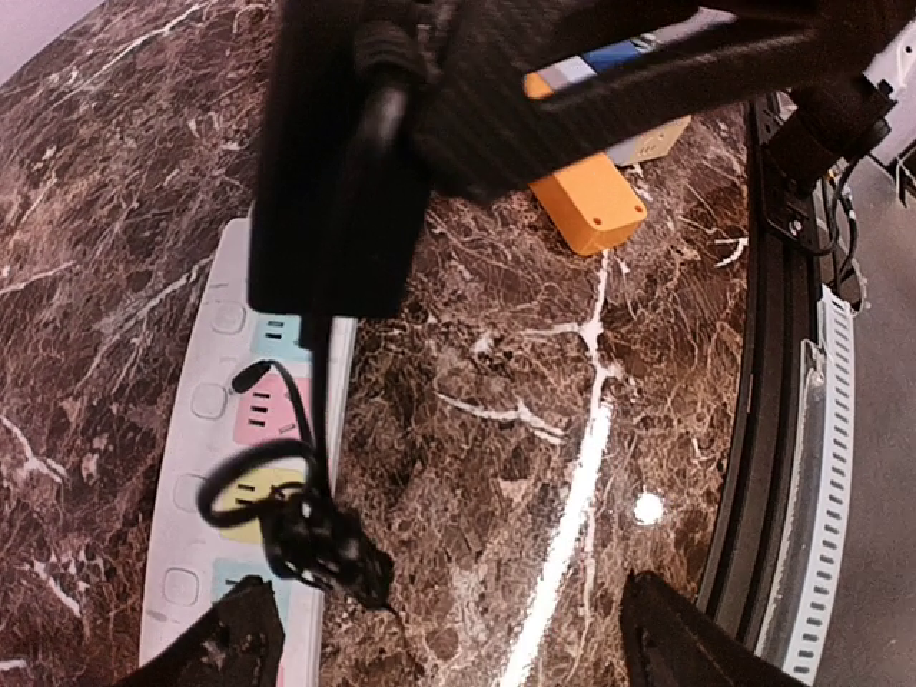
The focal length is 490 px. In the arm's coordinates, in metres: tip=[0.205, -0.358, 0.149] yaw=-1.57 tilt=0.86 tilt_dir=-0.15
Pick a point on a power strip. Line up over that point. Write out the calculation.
Power strip: at (195, 561)
Going straight down, the gripper lands at: (405, 578)
Offset right in the image ≈ -0.092 m
Offset up in the image ≈ 0.002 m
Image right, in the arm's axes = (cos(yaw), sin(yaw)) = (cos(-1.57), sin(-1.57)) = (0.001, -1.000)
Image up, in the arm's axes = (-sin(yaw), cos(yaw)) = (1.000, 0.001)
Move = offset right · image right + offset up · image up = -0.092 · (0.001, -1.000) + 0.002 · (1.000, 0.001) = (0.002, 0.092) m
New position = tip + move = (0.205, -0.358) + (0.002, 0.092) = (0.207, -0.266) m
Length of the move = √(0.002² + 0.092²) = 0.092 m
Lined up already (within 0.02 m)? 0.092 ≥ 0.02, so no
